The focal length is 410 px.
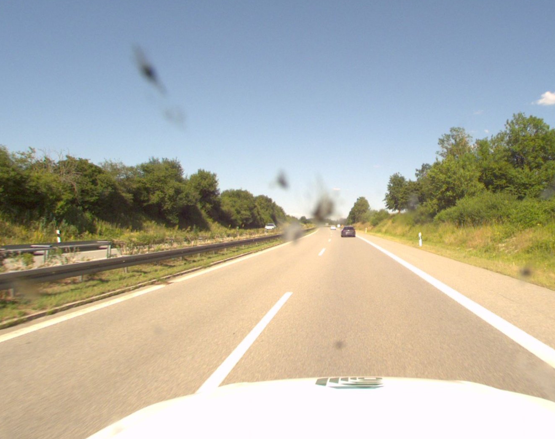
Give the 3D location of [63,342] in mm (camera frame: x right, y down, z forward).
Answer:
(-2772, 1620, 6007)

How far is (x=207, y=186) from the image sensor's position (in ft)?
263

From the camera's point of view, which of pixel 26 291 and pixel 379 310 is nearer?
pixel 379 310

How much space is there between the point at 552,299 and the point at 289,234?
39.6 metres

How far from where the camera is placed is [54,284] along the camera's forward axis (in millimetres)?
10090

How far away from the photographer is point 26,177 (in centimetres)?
3477

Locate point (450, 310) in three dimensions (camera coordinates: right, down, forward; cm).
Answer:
(302, 155, 668)

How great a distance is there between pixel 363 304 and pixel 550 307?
331 cm

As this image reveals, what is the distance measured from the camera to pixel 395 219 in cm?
7422

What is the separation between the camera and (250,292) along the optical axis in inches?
378

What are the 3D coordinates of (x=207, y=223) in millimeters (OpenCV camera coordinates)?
(-12093, 766, 78470)

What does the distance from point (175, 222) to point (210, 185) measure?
893 inches

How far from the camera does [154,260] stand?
44.2 ft

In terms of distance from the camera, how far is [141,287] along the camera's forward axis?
11371 mm

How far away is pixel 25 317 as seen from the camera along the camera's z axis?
764 cm

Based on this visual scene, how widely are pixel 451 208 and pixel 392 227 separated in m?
28.2

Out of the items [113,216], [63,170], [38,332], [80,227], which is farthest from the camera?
[113,216]

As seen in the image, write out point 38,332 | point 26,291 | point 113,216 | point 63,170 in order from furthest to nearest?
point 113,216 > point 63,170 > point 26,291 > point 38,332

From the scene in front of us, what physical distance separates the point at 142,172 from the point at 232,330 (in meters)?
54.3

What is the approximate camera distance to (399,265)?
1448 centimetres

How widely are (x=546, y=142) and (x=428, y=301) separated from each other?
58.6 m

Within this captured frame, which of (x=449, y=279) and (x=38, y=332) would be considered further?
(x=449, y=279)

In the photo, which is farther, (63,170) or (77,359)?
(63,170)
